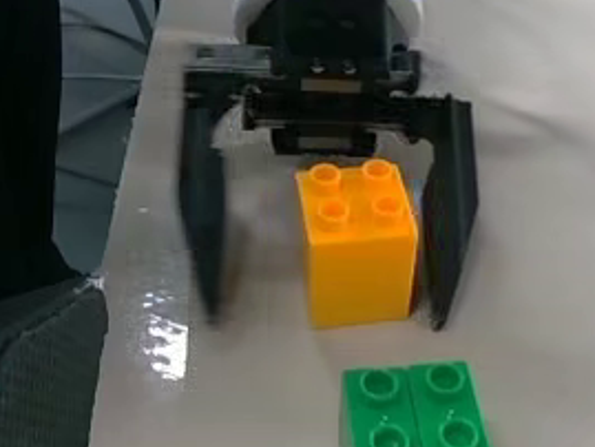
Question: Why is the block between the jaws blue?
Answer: The block between the jaws is orange-yellow, not blue.

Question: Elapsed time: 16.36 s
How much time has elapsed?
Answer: 16.36 s

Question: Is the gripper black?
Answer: Yes, it's black.

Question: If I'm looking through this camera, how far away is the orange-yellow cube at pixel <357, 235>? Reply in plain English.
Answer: As far as I can tell, the orange-yellow cube at pixel <357, 235> is 24.1 cm from the camera.

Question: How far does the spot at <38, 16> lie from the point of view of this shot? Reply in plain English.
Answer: The spot at <38, 16> lies at roughly 79.8 cm from the camera.

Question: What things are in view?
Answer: Black gripper, orange block, green studded blocks, pale tabletop

